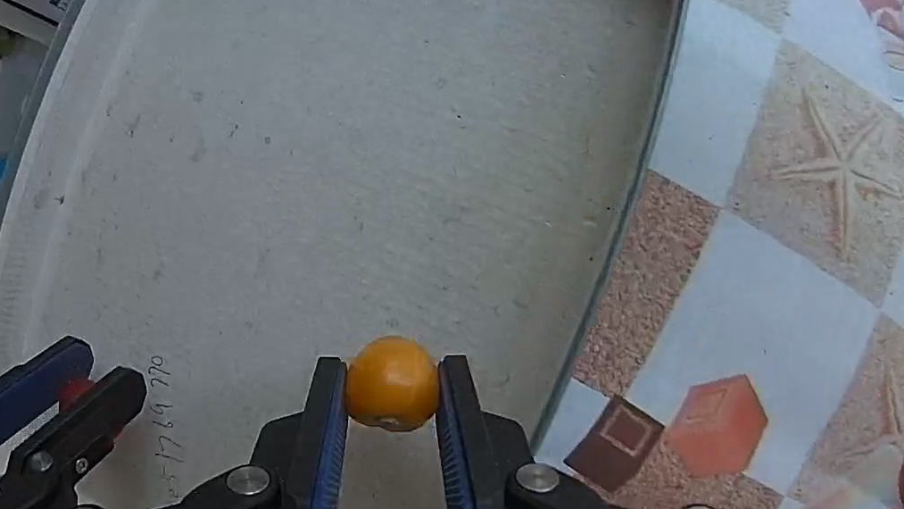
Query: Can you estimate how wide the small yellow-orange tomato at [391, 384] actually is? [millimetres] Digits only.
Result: 19
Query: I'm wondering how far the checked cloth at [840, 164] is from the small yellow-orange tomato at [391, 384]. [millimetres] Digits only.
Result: 148
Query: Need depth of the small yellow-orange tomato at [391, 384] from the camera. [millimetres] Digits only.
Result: 107
